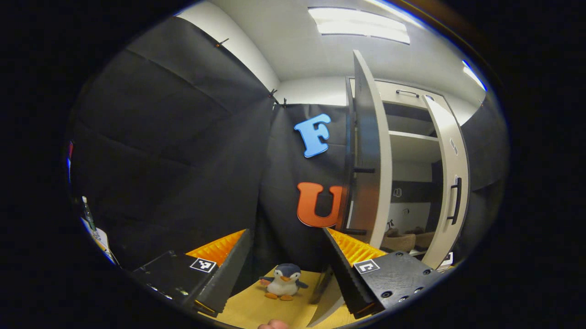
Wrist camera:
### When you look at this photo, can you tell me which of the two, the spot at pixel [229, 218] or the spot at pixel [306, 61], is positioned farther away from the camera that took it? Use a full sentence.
Looking at the spot at pixel [229, 218] and the spot at pixel [306, 61], the one further back is the spot at pixel [306, 61].

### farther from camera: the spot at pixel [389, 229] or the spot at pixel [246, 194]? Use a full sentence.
Between the spot at pixel [389, 229] and the spot at pixel [246, 194], the object deeper in the scene is the spot at pixel [246, 194].

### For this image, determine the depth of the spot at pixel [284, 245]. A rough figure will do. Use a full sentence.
The camera depth at the spot at pixel [284, 245] is 790 mm.

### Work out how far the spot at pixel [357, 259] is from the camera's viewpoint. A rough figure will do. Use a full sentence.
The spot at pixel [357, 259] appears at a camera distance of 78 mm.

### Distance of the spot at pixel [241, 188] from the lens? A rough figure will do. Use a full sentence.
The camera sees the spot at pixel [241, 188] at a depth of 791 mm.

